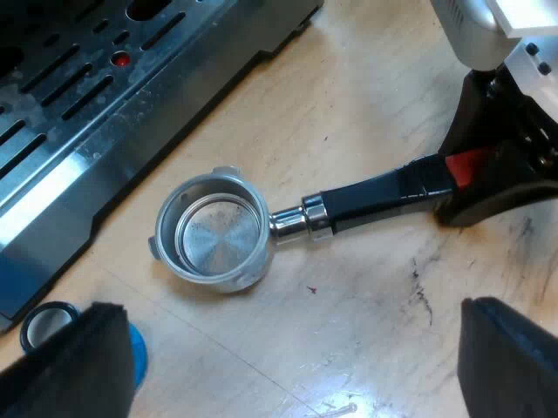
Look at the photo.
Depth of the metal holder at (214, 231) from the viewer?
Options: 29 cm | 13 cm
29 cm
Work out how far the point at (157, 335) is from the camera's viewpoint.
Options: 28 cm | 60 cm
28 cm
What distance separates the slotted drip tray at (78, 112) from the camera?
Options: 8 cm | 28 cm | 18 cm | 12 cm
28 cm
Determine the distance from the slotted drip tray at (78, 112) to the metal holder at (214, 231).
Options: 6 cm | 9 cm
9 cm
